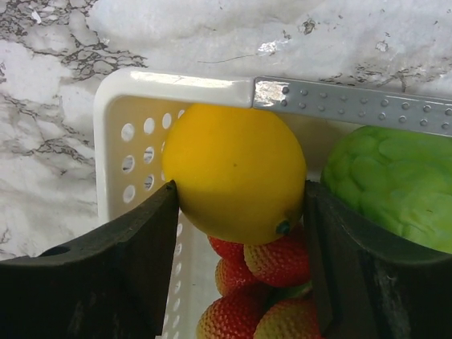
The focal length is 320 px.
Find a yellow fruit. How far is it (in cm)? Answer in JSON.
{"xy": [234, 161], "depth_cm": 12.9}
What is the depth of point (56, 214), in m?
0.256
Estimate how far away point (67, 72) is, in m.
0.219
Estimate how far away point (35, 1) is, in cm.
21.0
